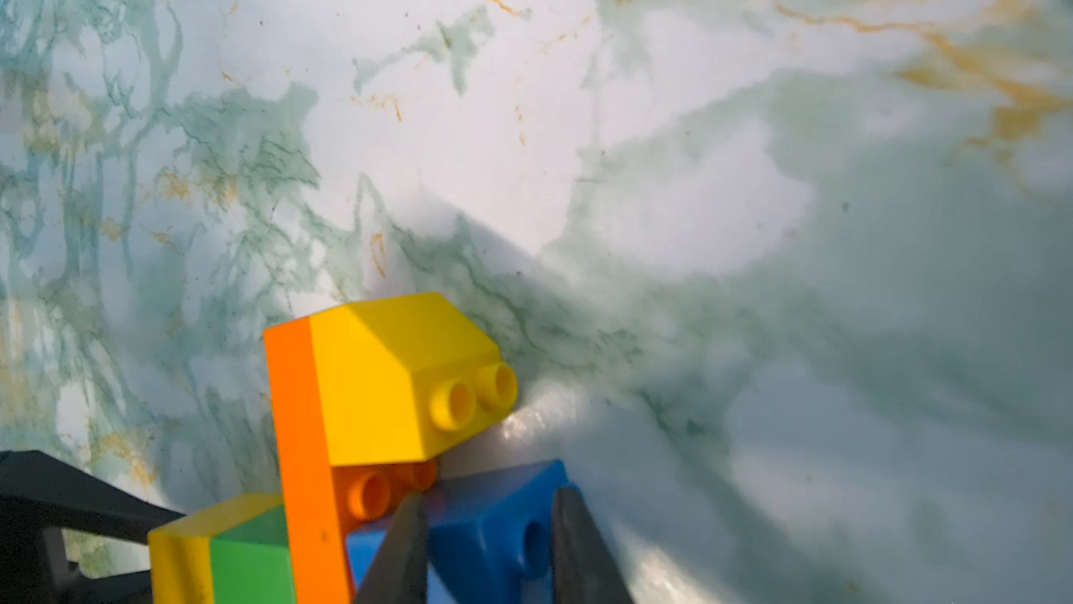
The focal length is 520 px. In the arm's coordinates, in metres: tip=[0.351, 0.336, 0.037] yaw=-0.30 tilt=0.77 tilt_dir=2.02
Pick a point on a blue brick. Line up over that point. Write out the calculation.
Blue brick: at (492, 545)
Spot straight below the gripper: (476, 523)
Offset right in the picture ≈ 0.006 m
Offset up in the picture ≈ 0.000 m
Picture right, in the arm's axes = (cos(yaw), sin(yaw)) = (cos(-0.30), sin(-0.30)) = (0.955, -0.296)
Picture up, in the arm's axes = (-sin(yaw), cos(yaw)) = (0.296, 0.955)
Move = offset right × picture right + offset up × picture up = 0.006 × (0.955, -0.296) + 0.000 × (0.296, 0.955) = (0.006, -0.002) m
Goal = tip + move = (0.351, 0.336) + (0.006, -0.002) = (0.357, 0.334) m
Length of the move = √(0.006² + (-0.002)²) = 0.006 m
Lined up before the move (within 0.02 m)? 0.006 < 0.02, so yes
